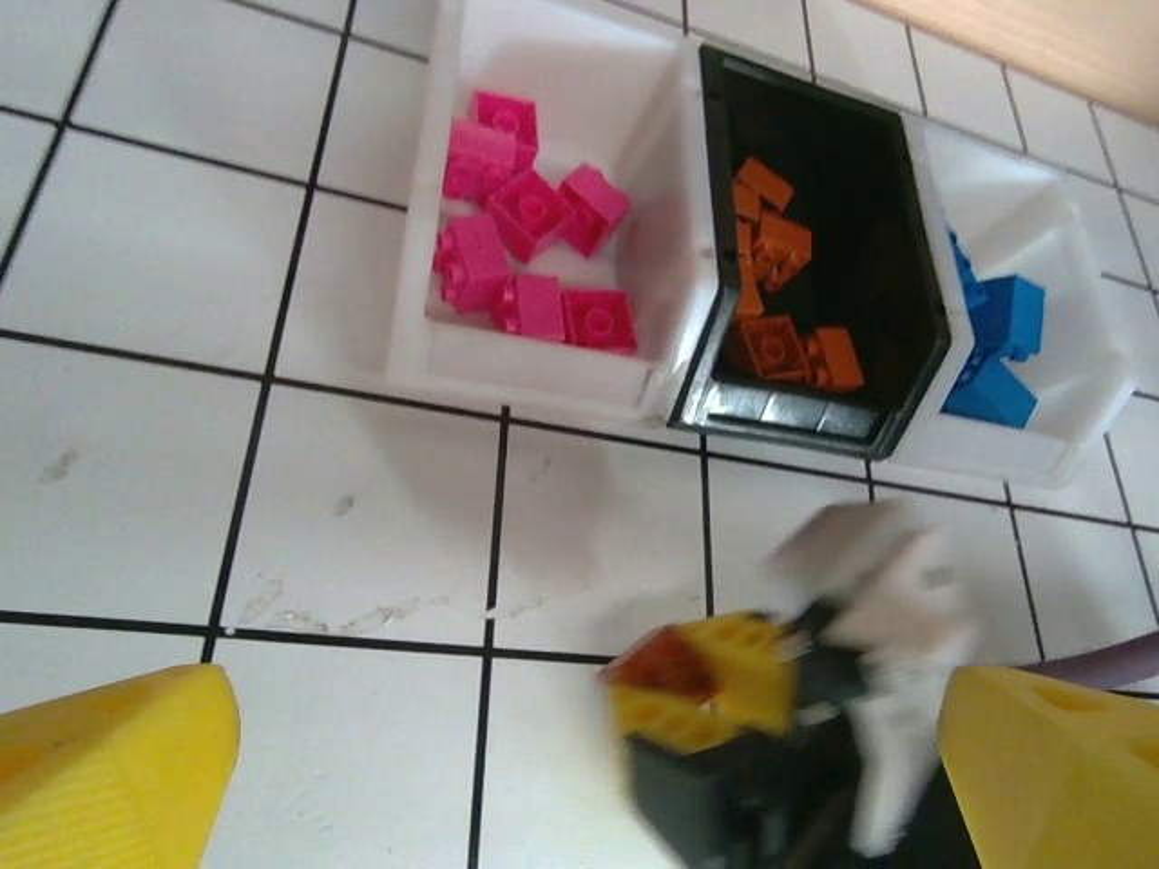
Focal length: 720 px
* **depth at the small orange plastic brick @ (754, 172):** 385 millimeters
* **the magenta brick @ (598, 203) aperture needed:** 33 millimeters
* **3D distance between the orange lego @ (763, 344) and the small orange plastic brick @ (754, 172):** 100 millimeters
